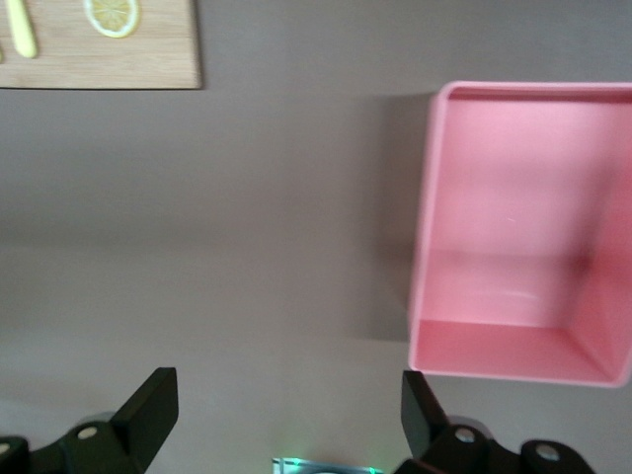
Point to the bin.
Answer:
(425, 296)

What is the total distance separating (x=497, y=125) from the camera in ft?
1.43

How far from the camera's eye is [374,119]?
447 millimetres

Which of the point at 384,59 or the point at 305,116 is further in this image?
the point at 305,116

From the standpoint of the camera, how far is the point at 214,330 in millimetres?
580

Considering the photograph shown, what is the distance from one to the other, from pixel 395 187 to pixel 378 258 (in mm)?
98

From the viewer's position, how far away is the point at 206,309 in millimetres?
568

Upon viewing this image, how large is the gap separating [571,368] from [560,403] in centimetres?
16.4

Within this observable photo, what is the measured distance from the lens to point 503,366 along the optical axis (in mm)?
451

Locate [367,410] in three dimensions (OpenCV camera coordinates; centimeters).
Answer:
(7.9, 27.5, 60.9)

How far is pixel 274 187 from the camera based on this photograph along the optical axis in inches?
19.24

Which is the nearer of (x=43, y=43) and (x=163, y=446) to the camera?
(x=43, y=43)

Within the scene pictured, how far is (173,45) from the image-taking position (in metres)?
0.42

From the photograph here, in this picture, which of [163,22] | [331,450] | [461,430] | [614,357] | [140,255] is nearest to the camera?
[461,430]

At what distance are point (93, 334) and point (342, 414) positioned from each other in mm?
421

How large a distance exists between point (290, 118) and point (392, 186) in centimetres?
14.9

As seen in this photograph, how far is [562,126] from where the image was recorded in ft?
1.41

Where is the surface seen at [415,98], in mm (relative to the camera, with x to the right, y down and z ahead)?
(110, -160, 434)
